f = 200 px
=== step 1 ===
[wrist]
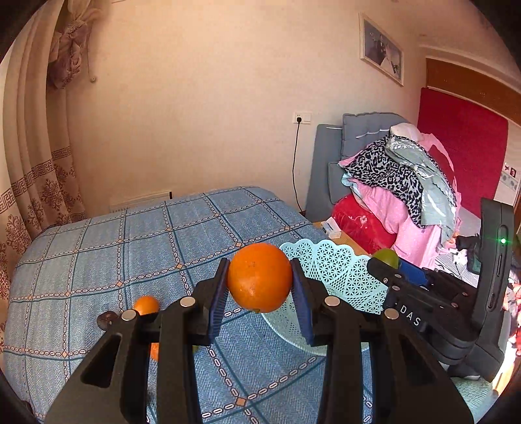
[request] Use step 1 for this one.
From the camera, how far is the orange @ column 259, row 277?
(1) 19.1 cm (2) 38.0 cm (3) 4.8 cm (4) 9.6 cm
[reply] 4
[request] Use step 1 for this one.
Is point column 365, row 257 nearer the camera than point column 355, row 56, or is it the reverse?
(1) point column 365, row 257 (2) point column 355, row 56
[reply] 1
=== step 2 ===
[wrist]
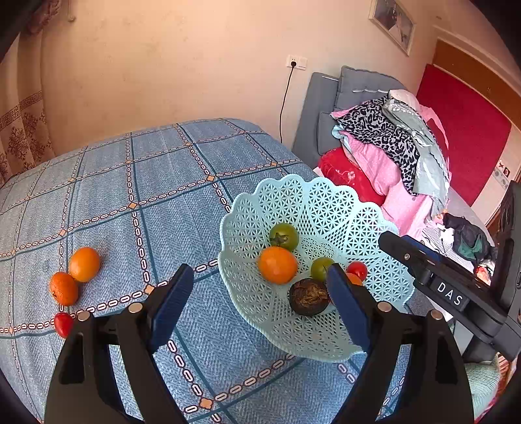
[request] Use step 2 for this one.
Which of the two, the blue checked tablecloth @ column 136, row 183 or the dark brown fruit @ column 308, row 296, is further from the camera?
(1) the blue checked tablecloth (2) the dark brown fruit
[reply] 1
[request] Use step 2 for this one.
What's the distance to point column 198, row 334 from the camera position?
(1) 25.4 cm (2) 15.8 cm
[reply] 2
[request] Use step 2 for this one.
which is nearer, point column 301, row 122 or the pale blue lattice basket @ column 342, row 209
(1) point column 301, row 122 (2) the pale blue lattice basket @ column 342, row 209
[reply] 2
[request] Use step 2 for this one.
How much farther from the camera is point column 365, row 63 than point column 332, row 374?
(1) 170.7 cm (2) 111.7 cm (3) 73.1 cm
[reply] 2
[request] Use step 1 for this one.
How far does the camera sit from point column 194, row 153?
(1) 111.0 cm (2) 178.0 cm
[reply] 1
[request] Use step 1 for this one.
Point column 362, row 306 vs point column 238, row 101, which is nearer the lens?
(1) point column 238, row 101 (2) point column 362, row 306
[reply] 2
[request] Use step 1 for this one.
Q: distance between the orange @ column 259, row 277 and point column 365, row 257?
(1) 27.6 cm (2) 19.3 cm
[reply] 1
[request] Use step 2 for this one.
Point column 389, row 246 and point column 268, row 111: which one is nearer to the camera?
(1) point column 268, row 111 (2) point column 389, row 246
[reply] 2
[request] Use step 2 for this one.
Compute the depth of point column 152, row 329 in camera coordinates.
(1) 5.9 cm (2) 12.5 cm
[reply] 1
